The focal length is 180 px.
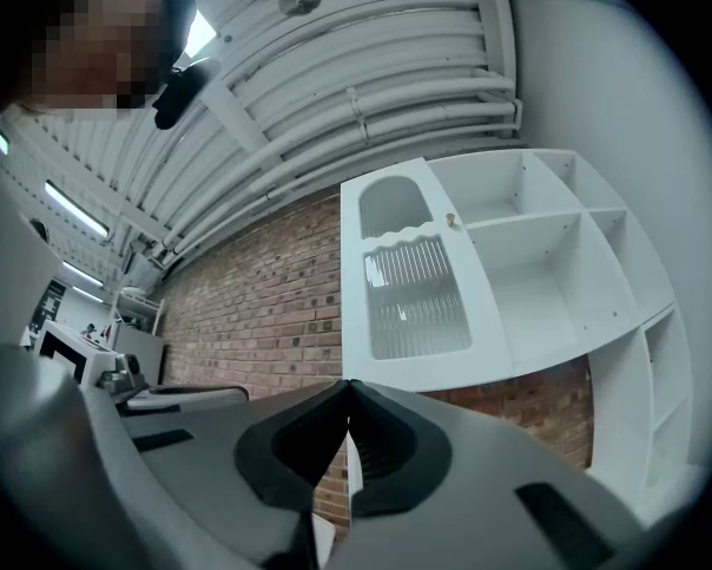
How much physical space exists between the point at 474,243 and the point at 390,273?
248mm

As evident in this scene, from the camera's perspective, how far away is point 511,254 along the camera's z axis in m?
0.45

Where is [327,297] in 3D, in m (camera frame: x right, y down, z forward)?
(-0.133, 0.060, 0.811)

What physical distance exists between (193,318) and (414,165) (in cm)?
187.6

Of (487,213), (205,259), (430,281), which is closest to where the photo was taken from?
(430,281)

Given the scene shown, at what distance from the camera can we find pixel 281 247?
1.11m

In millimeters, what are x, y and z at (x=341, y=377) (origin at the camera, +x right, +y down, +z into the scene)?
(-55, 351, 630)

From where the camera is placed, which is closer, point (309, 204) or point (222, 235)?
point (309, 204)

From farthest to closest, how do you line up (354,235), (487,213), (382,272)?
(487,213) → (354,235) → (382,272)

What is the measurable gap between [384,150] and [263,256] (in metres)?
1.09

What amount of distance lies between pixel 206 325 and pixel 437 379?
1512 millimetres

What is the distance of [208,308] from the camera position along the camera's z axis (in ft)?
3.83

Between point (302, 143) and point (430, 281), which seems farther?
point (302, 143)

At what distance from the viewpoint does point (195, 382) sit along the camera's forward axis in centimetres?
89.7

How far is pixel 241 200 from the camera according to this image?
121.0 centimetres

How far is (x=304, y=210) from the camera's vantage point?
1.22 metres

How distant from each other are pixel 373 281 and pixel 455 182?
1.758 ft

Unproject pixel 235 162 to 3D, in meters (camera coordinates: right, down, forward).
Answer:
(-1.092, -1.134, 1.259)

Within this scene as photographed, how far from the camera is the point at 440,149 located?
1.04 metres

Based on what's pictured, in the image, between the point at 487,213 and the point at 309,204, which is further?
the point at 309,204

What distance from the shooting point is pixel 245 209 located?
129.4cm

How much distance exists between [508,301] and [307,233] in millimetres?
1073

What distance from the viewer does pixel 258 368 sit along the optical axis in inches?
30.22
